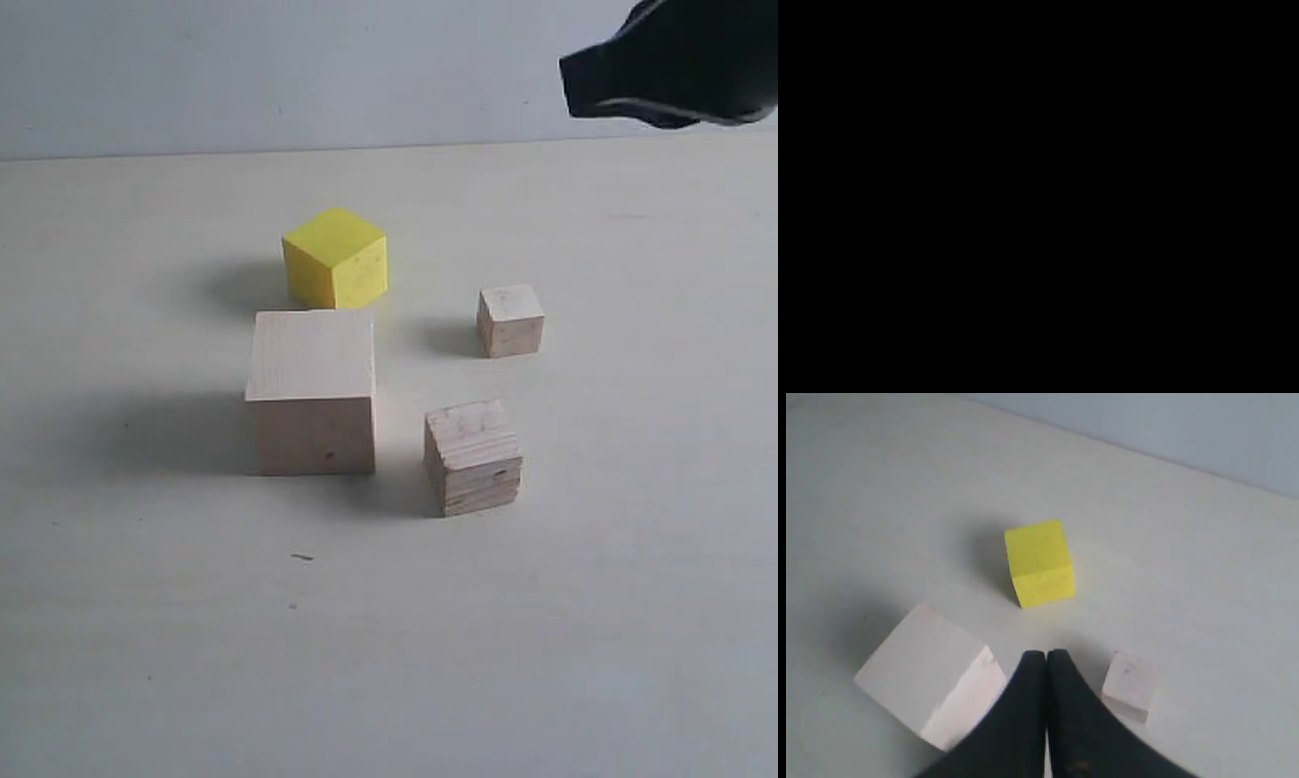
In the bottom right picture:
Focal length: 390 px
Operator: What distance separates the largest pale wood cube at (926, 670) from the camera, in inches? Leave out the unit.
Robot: 12.4
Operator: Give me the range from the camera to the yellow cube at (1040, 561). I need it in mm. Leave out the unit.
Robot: 379
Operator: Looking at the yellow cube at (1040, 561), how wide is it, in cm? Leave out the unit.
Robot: 6.0
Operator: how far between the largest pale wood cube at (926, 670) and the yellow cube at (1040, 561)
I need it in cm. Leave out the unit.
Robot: 14.1
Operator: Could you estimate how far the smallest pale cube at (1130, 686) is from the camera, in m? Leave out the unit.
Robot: 0.333
